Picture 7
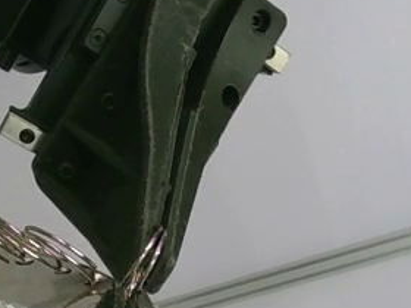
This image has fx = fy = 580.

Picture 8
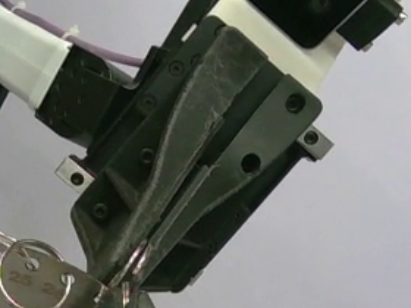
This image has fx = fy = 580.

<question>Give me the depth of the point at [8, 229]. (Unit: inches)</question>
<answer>31.7 inches</answer>
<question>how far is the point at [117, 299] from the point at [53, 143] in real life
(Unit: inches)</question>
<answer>26.7 inches</answer>
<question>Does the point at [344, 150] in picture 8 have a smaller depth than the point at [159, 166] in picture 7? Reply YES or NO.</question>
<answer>NO</answer>
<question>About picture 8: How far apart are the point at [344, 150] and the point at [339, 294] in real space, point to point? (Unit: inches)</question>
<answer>8.4 inches</answer>
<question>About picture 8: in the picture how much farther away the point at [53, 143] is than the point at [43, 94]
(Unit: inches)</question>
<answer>15.2 inches</answer>
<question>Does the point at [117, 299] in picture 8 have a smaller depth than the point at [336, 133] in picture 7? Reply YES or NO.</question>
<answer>YES</answer>
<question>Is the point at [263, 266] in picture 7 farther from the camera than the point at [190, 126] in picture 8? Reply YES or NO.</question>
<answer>YES</answer>
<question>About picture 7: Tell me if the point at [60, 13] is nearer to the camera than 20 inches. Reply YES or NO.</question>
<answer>YES</answer>
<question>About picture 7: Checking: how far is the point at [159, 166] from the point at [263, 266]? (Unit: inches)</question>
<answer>34.4 inches</answer>
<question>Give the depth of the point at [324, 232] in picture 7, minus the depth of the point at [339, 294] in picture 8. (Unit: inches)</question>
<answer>5.3 inches</answer>
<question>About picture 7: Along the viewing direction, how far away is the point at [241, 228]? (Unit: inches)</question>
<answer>37.9 inches</answer>
